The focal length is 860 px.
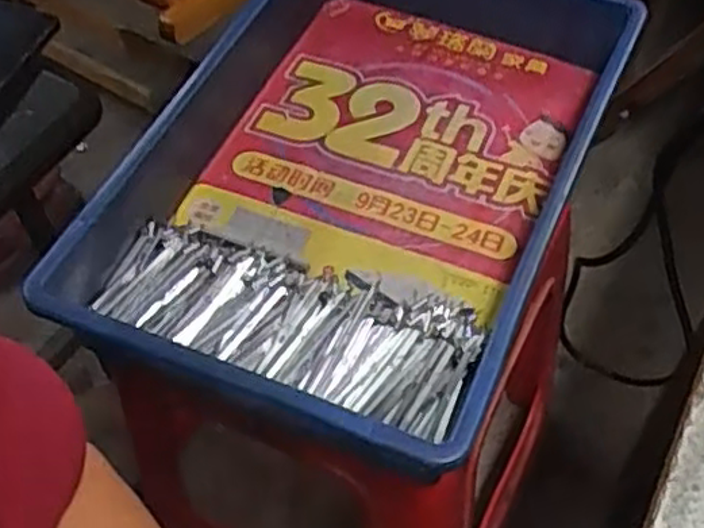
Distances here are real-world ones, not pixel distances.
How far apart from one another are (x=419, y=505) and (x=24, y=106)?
1.298 feet

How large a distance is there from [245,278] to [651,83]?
0.74 meters

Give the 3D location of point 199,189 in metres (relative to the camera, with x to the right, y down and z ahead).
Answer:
(-0.112, -0.054, 0.639)

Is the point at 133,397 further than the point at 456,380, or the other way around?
the point at 133,397

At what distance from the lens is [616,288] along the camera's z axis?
112.1 cm

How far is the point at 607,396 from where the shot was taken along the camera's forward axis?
1.08 meters

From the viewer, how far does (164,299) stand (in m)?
0.56

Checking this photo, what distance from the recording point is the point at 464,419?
473mm

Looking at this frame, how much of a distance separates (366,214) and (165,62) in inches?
26.75

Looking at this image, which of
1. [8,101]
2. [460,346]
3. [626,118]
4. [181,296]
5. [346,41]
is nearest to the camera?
[460,346]

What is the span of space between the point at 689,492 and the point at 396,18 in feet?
1.64

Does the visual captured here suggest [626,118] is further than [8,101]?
Yes

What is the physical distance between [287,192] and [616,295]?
630 millimetres

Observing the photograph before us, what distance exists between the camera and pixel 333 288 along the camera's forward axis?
21.59 inches

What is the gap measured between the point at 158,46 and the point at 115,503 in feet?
3.18

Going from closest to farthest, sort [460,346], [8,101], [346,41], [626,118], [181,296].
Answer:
[460,346]
[181,296]
[8,101]
[346,41]
[626,118]

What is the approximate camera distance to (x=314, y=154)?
0.66 metres

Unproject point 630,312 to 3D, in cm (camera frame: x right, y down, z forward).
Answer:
(36.9, 6.5, 112.5)

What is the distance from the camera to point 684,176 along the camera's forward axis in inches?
40.95

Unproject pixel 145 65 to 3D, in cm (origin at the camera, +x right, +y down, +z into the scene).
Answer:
(-28.6, -27.4, 121.3)

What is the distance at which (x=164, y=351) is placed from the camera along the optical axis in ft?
1.61

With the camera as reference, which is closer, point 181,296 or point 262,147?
point 181,296

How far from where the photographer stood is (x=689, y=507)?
1.107ft
